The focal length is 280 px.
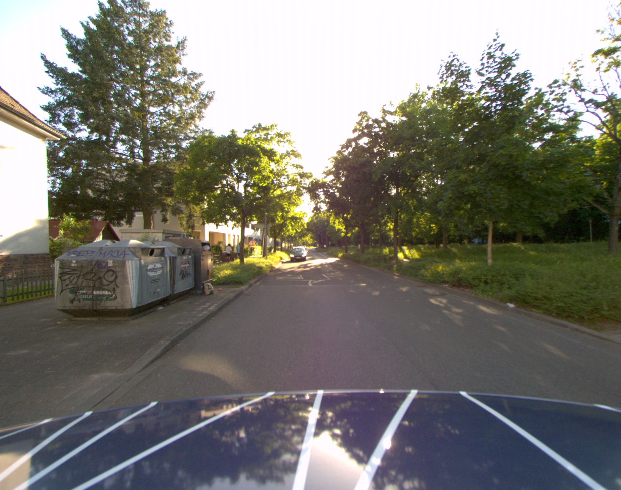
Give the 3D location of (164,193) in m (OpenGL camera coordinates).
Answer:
(-12.27, 4.32, -24.02)

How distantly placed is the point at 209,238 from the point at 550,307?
113 ft

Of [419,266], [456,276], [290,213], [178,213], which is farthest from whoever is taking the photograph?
[290,213]

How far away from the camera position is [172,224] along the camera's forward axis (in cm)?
3428

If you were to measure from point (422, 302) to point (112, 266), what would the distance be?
7.74m

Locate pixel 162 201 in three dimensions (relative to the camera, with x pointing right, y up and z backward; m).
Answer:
(-12.20, 3.58, -23.51)

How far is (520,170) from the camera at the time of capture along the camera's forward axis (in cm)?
776

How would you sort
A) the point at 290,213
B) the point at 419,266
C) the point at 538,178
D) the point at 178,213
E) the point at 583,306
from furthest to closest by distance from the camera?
the point at 290,213 > the point at 178,213 > the point at 419,266 > the point at 538,178 > the point at 583,306

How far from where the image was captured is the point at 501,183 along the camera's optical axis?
325 inches

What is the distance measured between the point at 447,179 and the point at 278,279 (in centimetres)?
916

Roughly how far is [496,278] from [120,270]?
377 inches

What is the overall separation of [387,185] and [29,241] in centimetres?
2002

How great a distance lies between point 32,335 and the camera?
528 centimetres

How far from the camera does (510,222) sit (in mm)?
8769

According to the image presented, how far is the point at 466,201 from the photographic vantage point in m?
8.58

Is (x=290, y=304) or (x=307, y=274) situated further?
(x=307, y=274)

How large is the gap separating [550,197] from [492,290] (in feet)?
12.4

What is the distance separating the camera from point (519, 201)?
8.25 m

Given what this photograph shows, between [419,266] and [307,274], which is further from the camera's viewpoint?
[307,274]

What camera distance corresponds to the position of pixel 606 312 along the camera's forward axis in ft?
15.7

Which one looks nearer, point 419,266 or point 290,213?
point 419,266

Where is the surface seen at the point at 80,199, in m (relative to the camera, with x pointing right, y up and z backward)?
(-16.37, 3.23, -20.57)

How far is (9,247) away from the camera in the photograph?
11.3 metres
